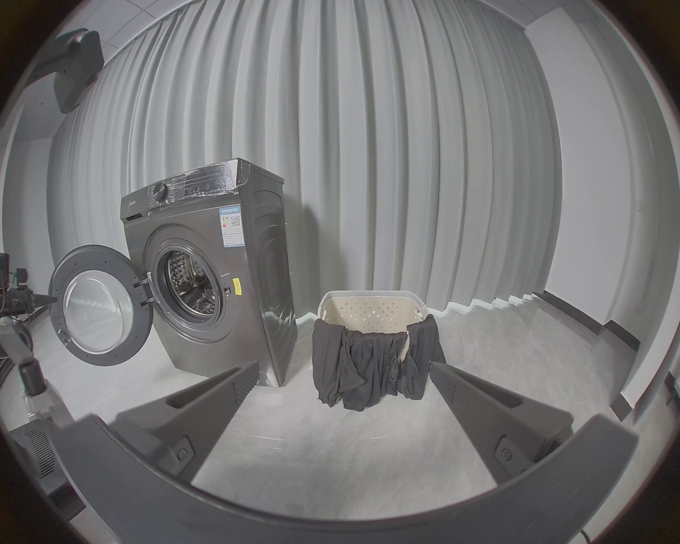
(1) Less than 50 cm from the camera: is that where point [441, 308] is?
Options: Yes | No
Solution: No
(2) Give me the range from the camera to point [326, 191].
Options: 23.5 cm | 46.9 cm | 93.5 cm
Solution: 93.5 cm
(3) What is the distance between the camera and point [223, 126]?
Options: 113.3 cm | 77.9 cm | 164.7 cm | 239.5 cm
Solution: 77.9 cm
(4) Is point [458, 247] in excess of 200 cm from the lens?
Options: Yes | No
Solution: No
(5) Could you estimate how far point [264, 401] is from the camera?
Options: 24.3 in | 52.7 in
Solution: 24.3 in
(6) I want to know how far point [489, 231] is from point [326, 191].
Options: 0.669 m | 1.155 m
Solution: 1.155 m
